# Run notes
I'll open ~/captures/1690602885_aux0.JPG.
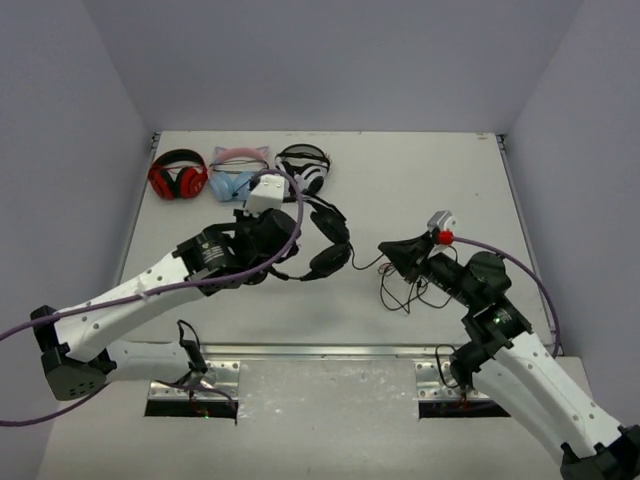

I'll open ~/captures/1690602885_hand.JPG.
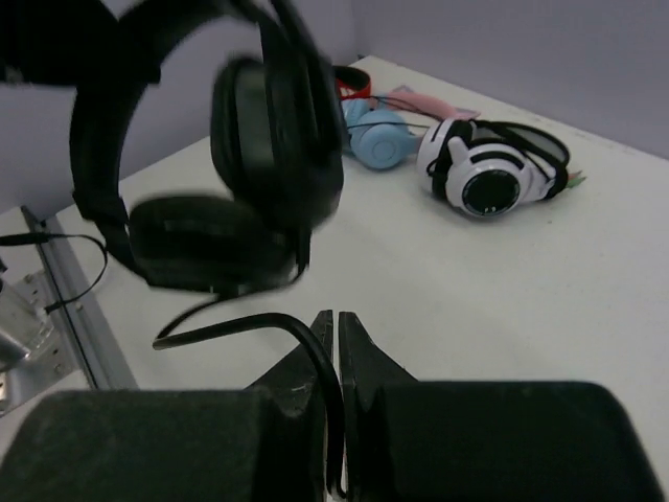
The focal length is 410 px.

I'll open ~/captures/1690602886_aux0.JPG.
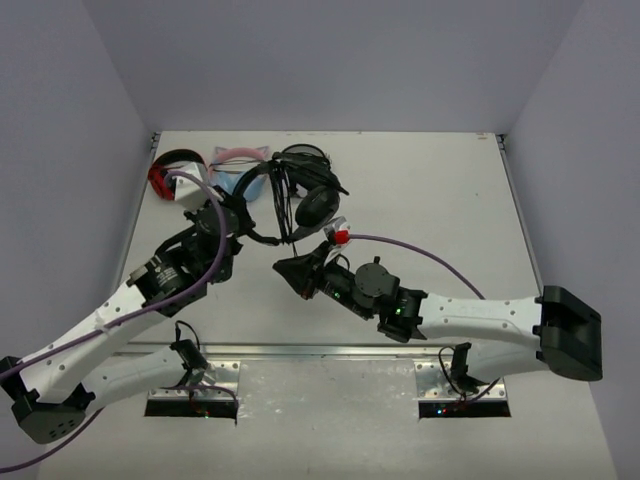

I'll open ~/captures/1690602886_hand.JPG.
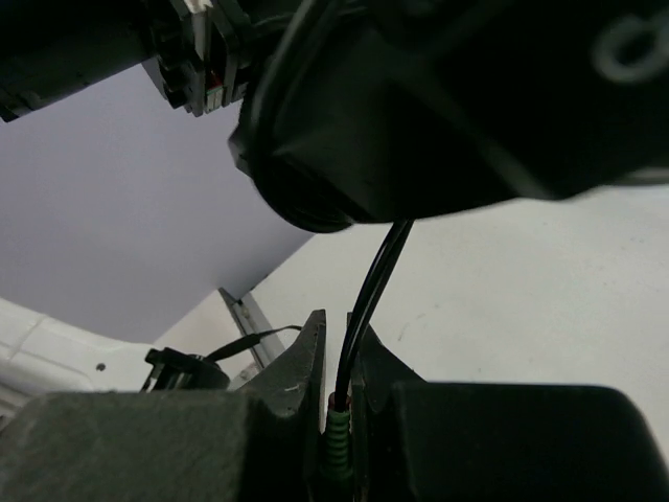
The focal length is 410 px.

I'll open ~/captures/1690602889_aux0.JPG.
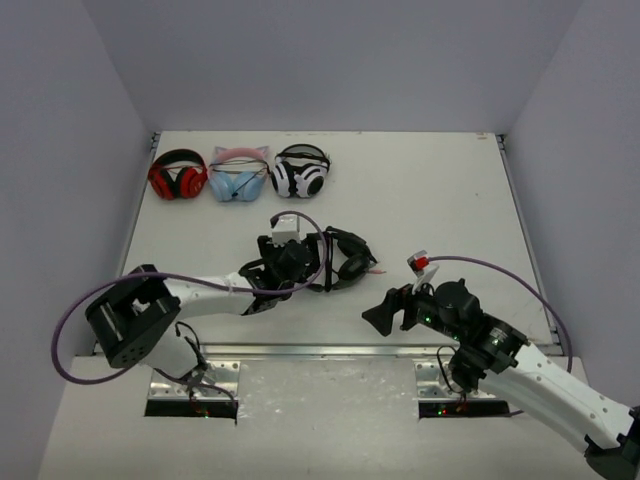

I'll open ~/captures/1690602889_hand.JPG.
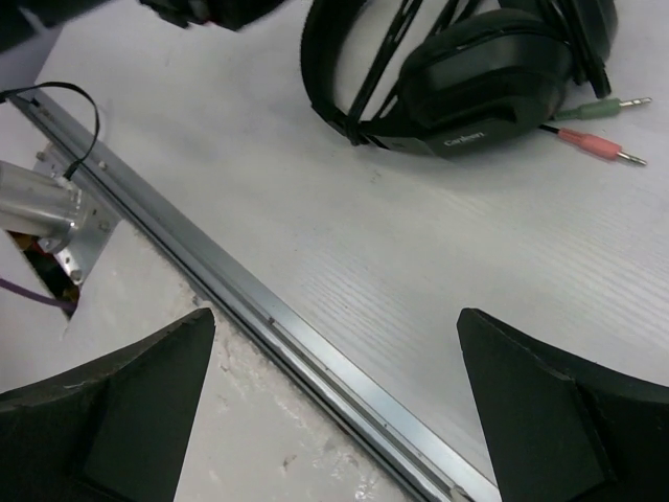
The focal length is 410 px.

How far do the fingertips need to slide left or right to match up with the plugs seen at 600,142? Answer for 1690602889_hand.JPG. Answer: Roughly 5.8 in to the right.
